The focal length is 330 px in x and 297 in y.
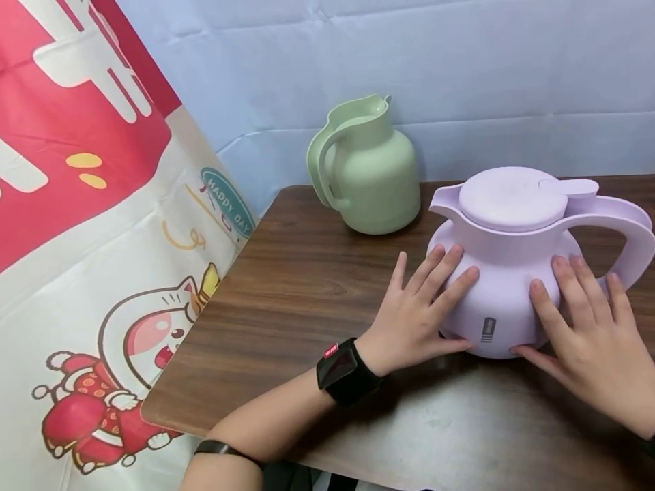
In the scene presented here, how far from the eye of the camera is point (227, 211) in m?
0.881

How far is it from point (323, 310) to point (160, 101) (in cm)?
48.9

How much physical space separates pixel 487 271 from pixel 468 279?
19 millimetres

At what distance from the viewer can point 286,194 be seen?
0.819m

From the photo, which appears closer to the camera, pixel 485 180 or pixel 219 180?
pixel 485 180

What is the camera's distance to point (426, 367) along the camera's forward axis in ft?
1.458

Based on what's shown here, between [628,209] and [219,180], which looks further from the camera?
[219,180]

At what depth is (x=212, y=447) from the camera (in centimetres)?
37.1

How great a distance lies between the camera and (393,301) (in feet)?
1.176

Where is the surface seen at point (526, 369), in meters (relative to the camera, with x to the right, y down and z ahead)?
(0.249, 0.173, 0.384)

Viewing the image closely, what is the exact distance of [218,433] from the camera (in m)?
0.383

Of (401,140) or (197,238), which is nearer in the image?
(401,140)

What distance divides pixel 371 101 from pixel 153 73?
1.189ft

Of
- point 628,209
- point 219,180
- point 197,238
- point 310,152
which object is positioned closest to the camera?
point 628,209

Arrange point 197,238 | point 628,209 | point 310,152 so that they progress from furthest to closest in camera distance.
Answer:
1. point 197,238
2. point 310,152
3. point 628,209

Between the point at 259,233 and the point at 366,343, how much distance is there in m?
0.462

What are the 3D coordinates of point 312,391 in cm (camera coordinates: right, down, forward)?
(-1.5, 17.3, 35.0)

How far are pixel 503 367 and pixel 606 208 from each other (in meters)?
0.252

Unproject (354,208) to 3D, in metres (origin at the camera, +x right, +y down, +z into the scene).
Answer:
(0.047, -0.072, 0.564)

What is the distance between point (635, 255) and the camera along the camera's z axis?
0.859ft

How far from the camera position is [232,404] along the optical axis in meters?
0.479

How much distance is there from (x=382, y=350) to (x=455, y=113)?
0.474 metres

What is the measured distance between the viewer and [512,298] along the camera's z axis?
11.44 inches
